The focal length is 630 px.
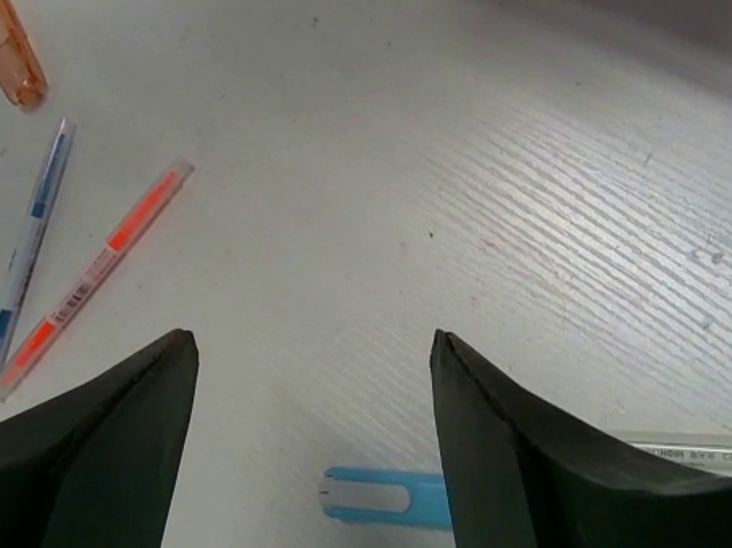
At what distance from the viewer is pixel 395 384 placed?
0.241 meters

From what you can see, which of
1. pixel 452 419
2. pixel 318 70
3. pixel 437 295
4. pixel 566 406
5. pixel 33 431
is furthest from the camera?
pixel 318 70

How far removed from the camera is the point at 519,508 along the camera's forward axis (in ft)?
0.267

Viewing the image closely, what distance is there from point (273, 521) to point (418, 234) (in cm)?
12.7

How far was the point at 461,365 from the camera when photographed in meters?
0.120

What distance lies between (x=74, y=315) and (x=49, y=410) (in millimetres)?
226

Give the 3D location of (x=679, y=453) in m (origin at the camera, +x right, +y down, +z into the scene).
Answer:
(0.100, 0.057, 0.203)

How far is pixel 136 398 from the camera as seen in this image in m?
0.104

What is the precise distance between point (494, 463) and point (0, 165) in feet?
1.097

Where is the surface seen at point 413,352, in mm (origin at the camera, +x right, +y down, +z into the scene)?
(18, 30, 241)

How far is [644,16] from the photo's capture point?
233 mm

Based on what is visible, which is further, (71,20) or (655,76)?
(71,20)

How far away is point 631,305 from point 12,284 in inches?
11.18

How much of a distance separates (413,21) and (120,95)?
0.152m

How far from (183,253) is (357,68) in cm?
11.2

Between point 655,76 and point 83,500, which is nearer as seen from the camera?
point 83,500

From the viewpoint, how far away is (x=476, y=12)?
0.255m

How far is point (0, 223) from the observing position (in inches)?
12.83

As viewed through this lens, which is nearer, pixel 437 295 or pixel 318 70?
pixel 437 295

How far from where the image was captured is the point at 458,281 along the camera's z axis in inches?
9.42

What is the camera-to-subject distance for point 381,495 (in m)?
0.225

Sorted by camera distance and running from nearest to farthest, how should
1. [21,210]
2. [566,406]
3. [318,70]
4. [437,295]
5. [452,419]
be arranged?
[452,419], [566,406], [437,295], [318,70], [21,210]

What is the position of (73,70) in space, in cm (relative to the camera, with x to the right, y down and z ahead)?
(-15.5, -10.8, 32.6)
